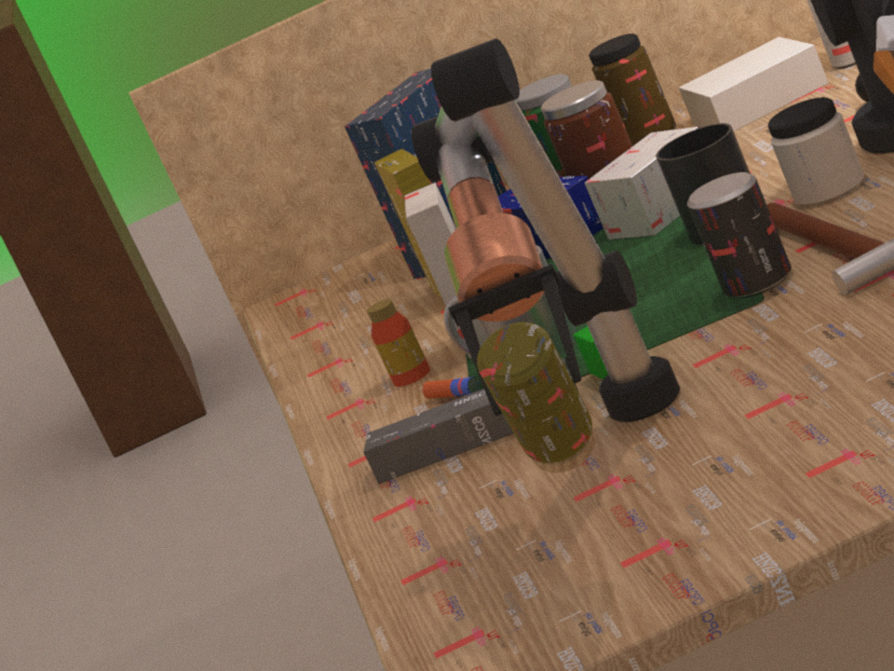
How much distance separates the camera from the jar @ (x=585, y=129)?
288 cm
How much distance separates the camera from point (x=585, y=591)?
198 cm
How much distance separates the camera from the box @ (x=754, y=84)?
298 cm
